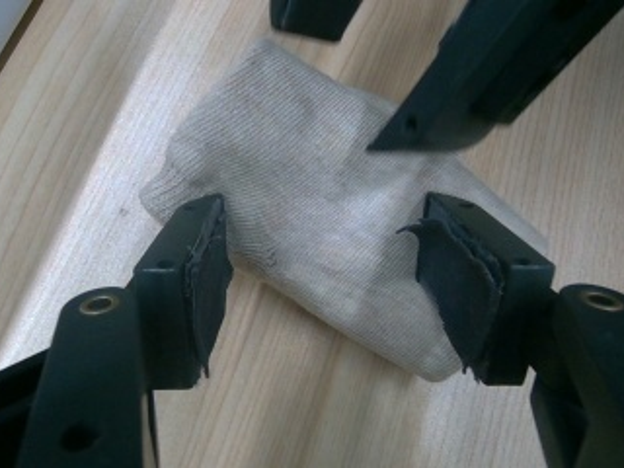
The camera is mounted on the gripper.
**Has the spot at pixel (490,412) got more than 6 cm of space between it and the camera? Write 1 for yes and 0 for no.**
1

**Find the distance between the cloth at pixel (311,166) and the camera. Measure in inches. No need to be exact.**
4 in

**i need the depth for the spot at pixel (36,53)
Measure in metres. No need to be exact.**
0.14 m

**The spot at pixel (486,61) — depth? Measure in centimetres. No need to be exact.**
8 cm

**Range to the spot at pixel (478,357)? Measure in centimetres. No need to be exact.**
8 cm

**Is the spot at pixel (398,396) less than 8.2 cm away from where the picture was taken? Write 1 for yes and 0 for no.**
0

